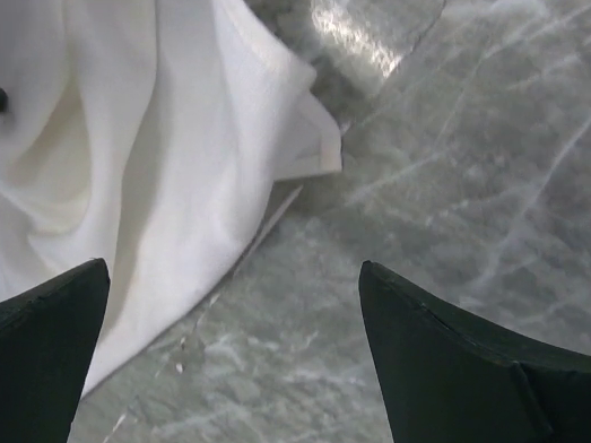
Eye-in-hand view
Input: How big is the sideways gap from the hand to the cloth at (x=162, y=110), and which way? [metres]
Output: left 0.040
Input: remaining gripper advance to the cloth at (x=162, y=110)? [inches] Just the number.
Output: 4.4
